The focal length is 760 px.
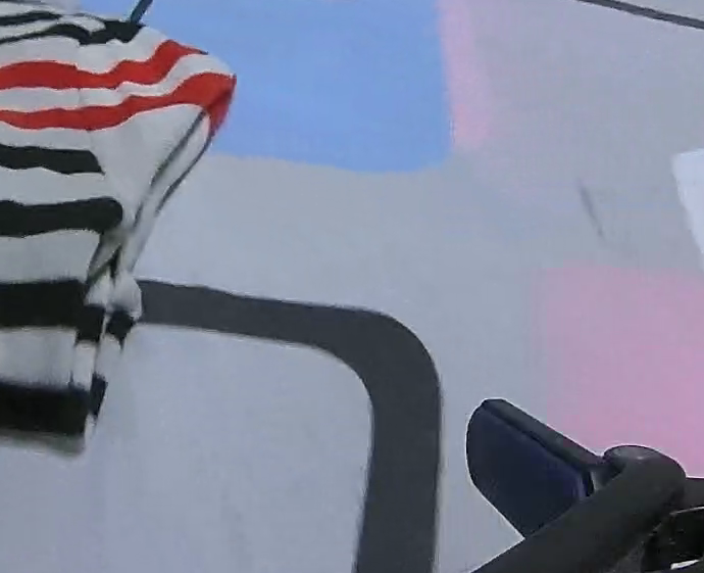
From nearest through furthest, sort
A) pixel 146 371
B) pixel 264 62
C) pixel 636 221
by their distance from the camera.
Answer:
pixel 146 371, pixel 636 221, pixel 264 62

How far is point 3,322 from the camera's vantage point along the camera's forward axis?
0.231m

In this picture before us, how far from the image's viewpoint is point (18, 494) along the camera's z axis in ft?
0.710

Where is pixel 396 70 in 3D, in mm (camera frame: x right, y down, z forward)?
(29, -130, 454)

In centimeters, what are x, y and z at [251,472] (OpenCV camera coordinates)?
(-3.1, 6.0, 24.2)

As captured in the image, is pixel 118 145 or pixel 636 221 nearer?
pixel 118 145

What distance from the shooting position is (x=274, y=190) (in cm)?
35.0

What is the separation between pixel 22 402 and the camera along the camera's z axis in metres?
0.235

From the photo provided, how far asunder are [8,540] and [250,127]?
0.809 feet

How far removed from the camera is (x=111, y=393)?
0.252 meters

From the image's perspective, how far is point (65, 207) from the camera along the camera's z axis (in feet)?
0.837

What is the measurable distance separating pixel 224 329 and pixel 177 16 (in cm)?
27.4

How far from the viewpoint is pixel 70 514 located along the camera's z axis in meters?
0.216

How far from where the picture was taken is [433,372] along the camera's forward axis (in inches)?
11.21

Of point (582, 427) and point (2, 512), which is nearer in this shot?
point (2, 512)

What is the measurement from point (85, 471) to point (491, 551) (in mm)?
132

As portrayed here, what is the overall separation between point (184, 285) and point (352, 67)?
211 millimetres

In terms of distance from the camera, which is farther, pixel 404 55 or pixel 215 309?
pixel 404 55

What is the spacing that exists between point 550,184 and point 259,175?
151 millimetres

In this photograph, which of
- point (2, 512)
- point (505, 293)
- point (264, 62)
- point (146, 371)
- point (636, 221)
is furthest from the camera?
point (264, 62)

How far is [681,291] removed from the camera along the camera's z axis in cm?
34.1

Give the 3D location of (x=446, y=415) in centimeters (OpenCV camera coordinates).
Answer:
(3.4, 4.6, 27.1)

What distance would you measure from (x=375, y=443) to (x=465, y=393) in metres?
0.042
